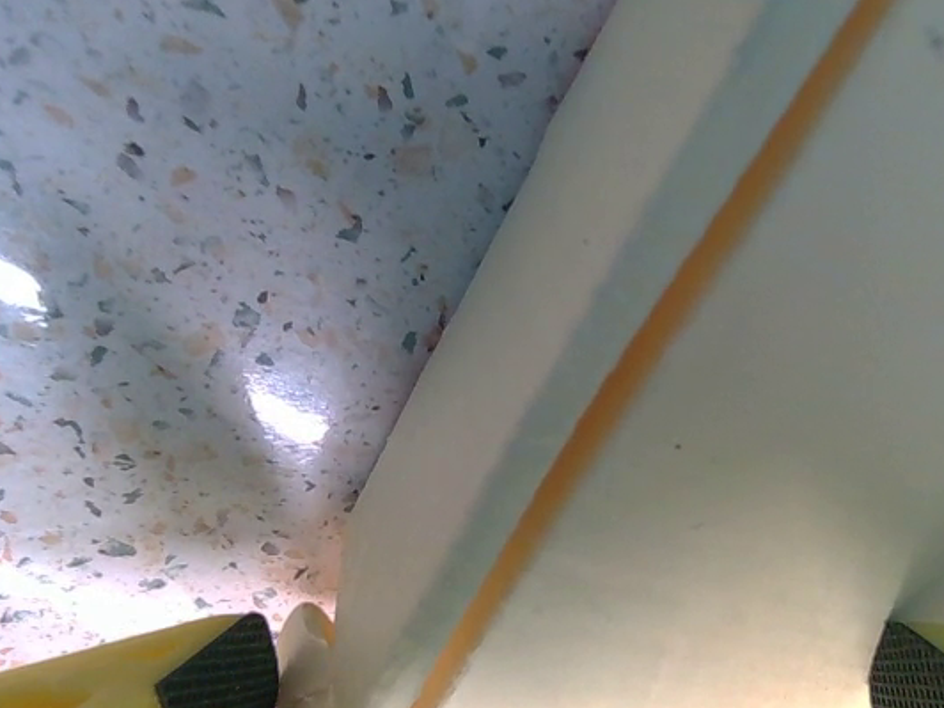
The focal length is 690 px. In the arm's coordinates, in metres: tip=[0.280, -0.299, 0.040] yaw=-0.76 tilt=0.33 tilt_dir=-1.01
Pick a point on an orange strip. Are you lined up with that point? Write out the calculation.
Orange strip: pixel (758, 183)
Going straight down, the gripper lands at: (571, 653)
Error right in the image: about 0.014 m
Error up in the image: about 0.063 m
Image right, in the arm's axes = (cos(yaw), sin(yaw)) = (cos(-0.76), sin(-0.76)) = (0.725, -0.689)
Image up, in the arm's axes = (-sin(yaw), cos(yaw)) = (0.689, 0.725)
Move = error right * image right + error up * image up = 0.014 * (0.725, -0.689) + 0.063 * (0.689, 0.725) = (0.054, 0.036) m
Goal = tip + move = (0.280, -0.299) + (0.054, 0.036) = (0.334, -0.263) m
Length of the move = sqrt(0.054^2 + 0.036^2) = 0.065 m
Lined up (within 0.02 m)? 0.065 >= 0.02, so no
